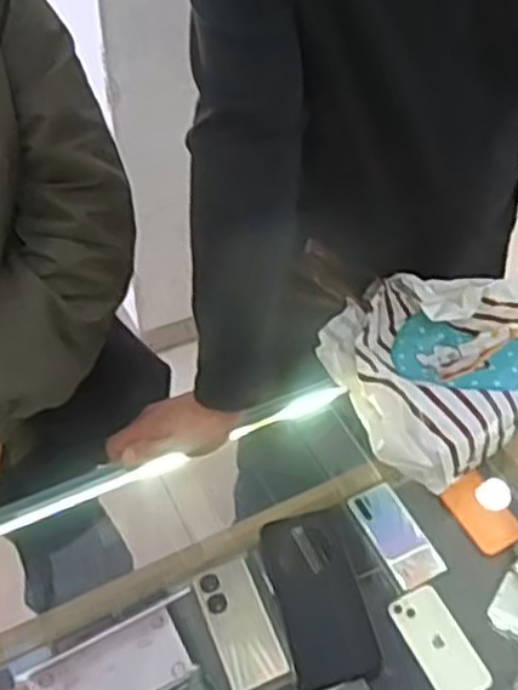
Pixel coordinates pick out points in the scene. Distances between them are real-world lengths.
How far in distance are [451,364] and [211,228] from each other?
12.99 inches

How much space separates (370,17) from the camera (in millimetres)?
740

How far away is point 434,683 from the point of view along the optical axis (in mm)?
1043

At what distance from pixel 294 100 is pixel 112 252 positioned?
25.1 cm

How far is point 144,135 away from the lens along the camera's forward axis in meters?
1.814

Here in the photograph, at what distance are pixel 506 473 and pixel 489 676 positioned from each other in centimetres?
31.2

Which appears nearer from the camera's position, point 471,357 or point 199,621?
point 471,357

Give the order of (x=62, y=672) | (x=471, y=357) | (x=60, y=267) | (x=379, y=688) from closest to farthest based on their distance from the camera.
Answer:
(x=62, y=672), (x=60, y=267), (x=471, y=357), (x=379, y=688)

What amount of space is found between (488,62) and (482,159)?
127mm

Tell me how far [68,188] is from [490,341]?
50.9 cm

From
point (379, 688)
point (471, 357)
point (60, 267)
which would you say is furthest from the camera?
point (379, 688)

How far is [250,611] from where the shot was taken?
3.643 feet

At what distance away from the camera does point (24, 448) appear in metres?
0.973

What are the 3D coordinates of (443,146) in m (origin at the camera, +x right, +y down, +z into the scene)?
(0.207, -0.223, 0.864)

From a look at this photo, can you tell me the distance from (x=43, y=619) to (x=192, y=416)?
425 millimetres

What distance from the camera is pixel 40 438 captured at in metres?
0.975

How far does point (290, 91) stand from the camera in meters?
0.774

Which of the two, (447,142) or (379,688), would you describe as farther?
(379,688)

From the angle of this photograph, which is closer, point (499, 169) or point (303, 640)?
point (303, 640)

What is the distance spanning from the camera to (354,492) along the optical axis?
1233 mm

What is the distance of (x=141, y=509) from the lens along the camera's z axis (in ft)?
4.950

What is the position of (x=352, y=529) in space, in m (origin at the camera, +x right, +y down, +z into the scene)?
(0.136, 0.262, 1.163)

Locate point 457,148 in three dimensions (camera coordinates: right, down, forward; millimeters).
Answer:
(225, -223, 871)
